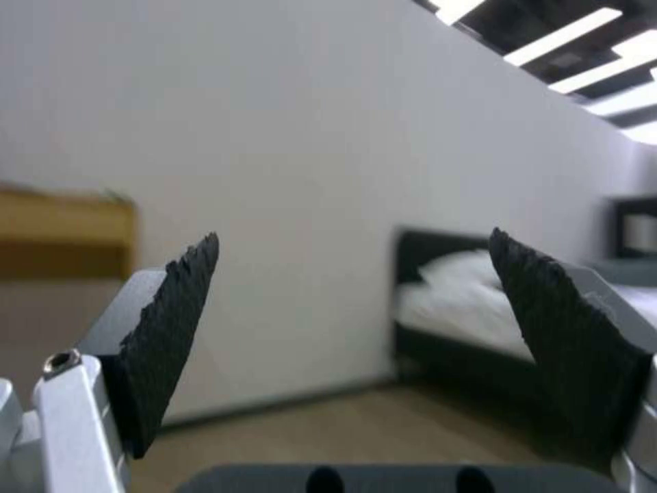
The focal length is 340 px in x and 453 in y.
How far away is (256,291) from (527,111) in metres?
2.918

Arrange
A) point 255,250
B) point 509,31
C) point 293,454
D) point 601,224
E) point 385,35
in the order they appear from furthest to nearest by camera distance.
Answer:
point 509,31
point 601,224
point 385,35
point 255,250
point 293,454

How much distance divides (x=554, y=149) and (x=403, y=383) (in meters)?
2.602

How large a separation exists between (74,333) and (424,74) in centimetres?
242.2

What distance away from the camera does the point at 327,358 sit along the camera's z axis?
2059 mm

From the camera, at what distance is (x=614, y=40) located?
5.479 meters

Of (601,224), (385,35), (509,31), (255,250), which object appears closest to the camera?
(255,250)

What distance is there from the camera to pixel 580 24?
521.2cm

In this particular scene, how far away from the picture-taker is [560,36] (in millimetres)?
5426

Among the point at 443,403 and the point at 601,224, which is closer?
the point at 443,403

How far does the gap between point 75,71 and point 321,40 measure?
1255 mm

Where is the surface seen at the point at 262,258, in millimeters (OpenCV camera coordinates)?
(-371, 47, 1845)

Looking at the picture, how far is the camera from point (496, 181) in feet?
9.621

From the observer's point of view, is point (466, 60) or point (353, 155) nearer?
point (353, 155)

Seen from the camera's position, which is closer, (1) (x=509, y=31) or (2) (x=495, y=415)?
(2) (x=495, y=415)

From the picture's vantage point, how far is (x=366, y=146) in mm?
2204

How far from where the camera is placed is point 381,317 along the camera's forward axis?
2.282m

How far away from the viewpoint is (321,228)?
2.036 m

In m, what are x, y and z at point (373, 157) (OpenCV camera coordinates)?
(0.290, -0.451, 2.234)

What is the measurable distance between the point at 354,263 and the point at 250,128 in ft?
2.901

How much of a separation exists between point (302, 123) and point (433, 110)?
3.685 ft

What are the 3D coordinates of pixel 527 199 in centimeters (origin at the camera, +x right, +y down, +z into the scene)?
(189.8, -34.2, 319.5)

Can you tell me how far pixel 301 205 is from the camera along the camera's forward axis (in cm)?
196.6
